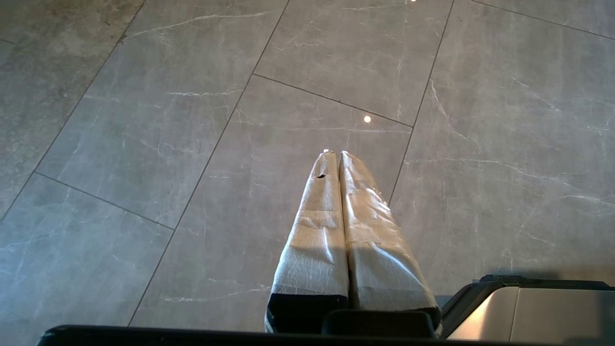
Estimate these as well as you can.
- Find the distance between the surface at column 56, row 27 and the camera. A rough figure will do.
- About 32 inches
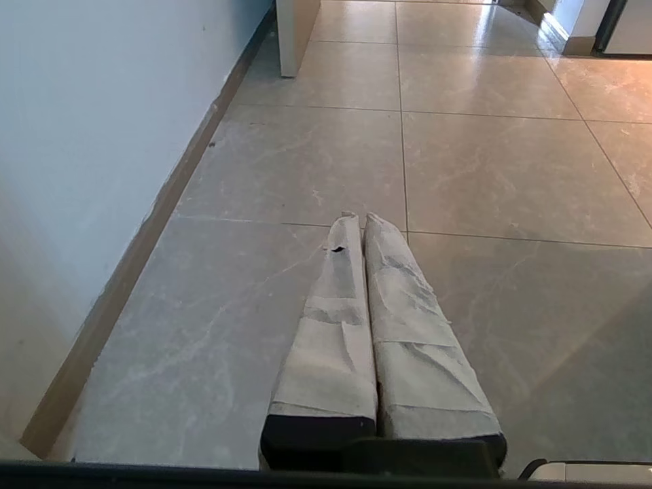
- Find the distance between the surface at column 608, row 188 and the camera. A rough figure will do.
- About 48 inches
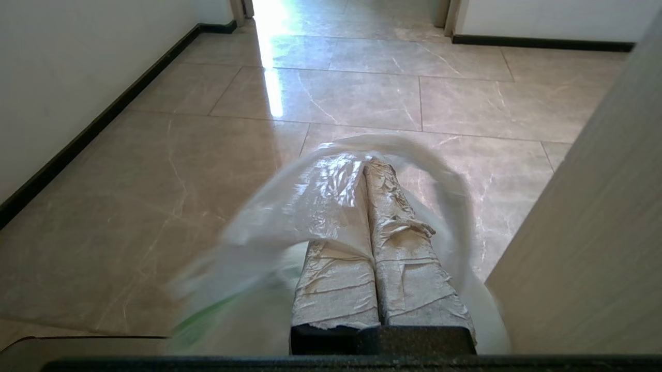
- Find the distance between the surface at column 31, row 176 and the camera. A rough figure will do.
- About 40 inches
